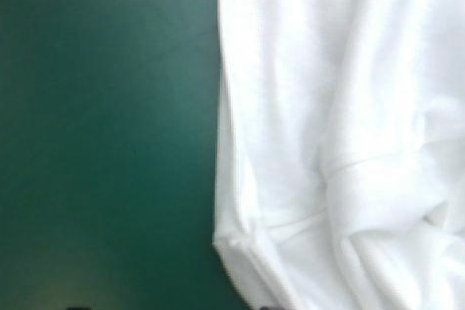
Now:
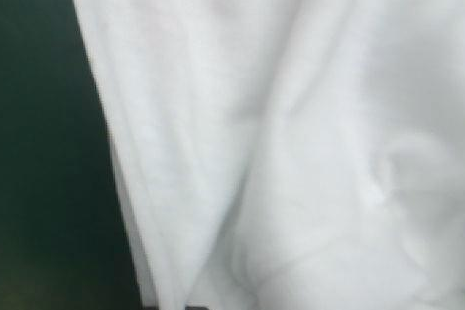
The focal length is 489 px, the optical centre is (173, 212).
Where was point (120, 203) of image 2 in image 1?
[220, 136]
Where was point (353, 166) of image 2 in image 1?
[394, 118]
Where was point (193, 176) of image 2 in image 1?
[275, 117]
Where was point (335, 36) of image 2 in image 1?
[387, 24]
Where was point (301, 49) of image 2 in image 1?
[362, 32]
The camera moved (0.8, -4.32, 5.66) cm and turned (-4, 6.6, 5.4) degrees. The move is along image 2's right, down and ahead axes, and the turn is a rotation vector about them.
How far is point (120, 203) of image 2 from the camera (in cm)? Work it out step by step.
Match in image 1: (220, 136)
Lens distortion: small
Corrected for the turn = (220, 136) rotated by (4, -6.6, -5.4) degrees = (155, 99)
Shift in y = 99 − 203 = -104 px
Pixels from centre = 99 − 212 = -113 px
Depth = (focal length × move down − pixels from centre × move ahead) ÷ shift = (489 × (-4.32) − (-113) × 5.66) ÷ (-104) = (-2112.48 − (-639.58)) ÷ (-104) = -1472.9 ÷ (-104) = 14.2 cm
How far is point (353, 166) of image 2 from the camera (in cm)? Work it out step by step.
Match in image 1: (394, 118)
Lens distortion: small
Corrected for the turn = (394, 118) rotated by (4, -6.6, -5.4) degrees = (321, 70)
Shift in y = 70 − 166 = -96 px
Pixels from centre = 70 − 212 = -142 px
Depth = (focal length × move down − pixels from centre × move ahead) ÷ shift = (489 × (-4.32) − (-142) × 5.66) ÷ (-96) = (-2112.48 − (-803.72)) ÷ (-96) = -1308.76 ÷ (-96) = 13.6 cm
